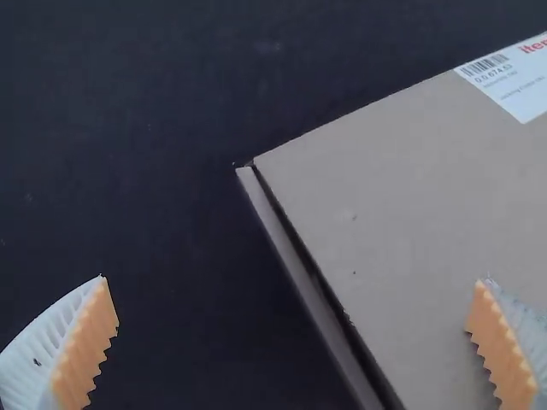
Pixel x=228, y=96 further away than pixel x=412, y=297? (yes/no) -> Yes.
camera to pixel x=397, y=31 longer than camera to pixel x=492, y=219? (yes/no) -> Yes.
What's the length of the vector from the lid near x=410, y=222 to pixel x=492, y=219? -> 30 mm.
I'd like the distance from the camera to the lid near x=410, y=222. -> 157 mm.
Camera-to-pixel x=414, y=123 range? -> 176 mm.
By how much does the camera's distance to pixel x=63, y=180 exceed its distance to pixel x=439, y=365? -> 133 mm.
I'm wondering how far pixel x=439, y=365 is from pixel x=63, y=180. -> 241 mm.
